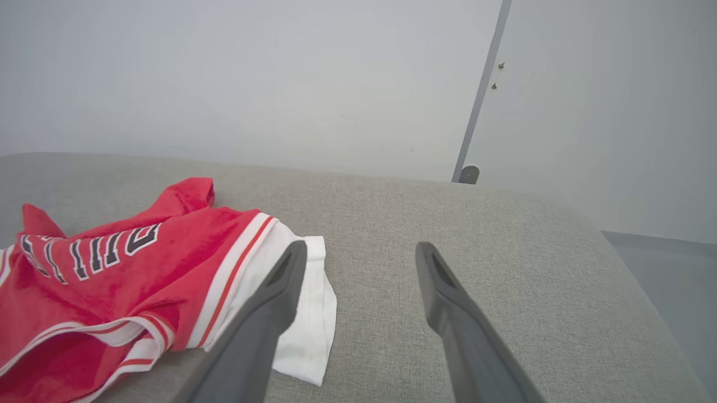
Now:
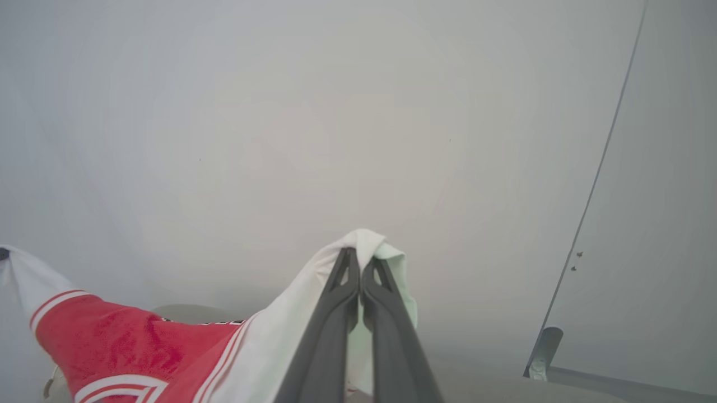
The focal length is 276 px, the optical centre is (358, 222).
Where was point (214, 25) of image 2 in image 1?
out of view
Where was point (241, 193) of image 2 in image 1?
out of view
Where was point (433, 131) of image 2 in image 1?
out of view
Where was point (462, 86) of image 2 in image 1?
out of view
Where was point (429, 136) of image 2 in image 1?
out of view
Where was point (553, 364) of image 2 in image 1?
hidden
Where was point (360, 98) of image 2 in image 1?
out of view
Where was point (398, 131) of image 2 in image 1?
out of view
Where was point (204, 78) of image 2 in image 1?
out of view
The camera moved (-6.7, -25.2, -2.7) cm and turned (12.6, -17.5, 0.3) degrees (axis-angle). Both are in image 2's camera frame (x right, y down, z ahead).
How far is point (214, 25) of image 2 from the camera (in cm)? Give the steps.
In image 1: out of view, so can't triangulate
Depth ≈ 48.4 cm
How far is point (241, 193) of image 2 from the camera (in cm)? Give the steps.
In image 1: out of view, so can't triangulate
Depth ≈ 66.1 cm
